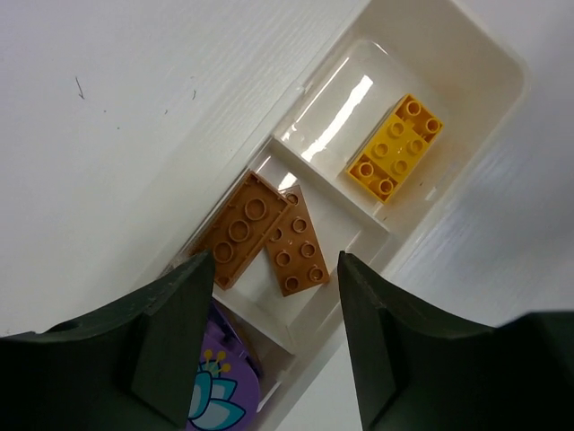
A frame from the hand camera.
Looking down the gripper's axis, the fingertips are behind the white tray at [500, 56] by 0.098 m.
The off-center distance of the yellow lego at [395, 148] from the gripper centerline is 0.071 m to the right.
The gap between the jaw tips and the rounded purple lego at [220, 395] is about 0.075 m.
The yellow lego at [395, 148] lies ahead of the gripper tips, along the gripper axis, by 0.086 m.
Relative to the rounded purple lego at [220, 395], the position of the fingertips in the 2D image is higher.
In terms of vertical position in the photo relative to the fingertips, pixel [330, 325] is further down.
